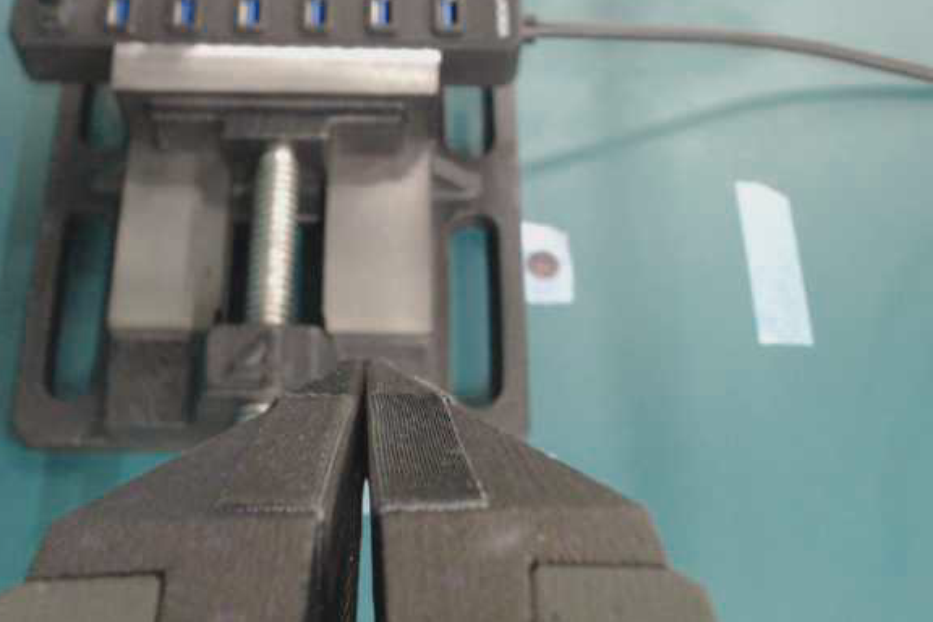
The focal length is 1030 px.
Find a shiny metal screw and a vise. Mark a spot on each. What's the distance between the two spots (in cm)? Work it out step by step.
Shiny metal screw: at (277, 230), depth ≈ 30.1 cm
Vise: at (156, 279), depth ≈ 30.5 cm
Gap in the image plane ≈ 3.9 cm
Depth gap = 30.5 − 30.1 = 0.4 cm
Straight-line distance = √(gap in the image plane² + depth gap²) = √(3.9² + 0.4²) = 3.9 cm
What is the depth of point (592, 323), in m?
0.34
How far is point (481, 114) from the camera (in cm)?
37.4
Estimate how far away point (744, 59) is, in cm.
38.5
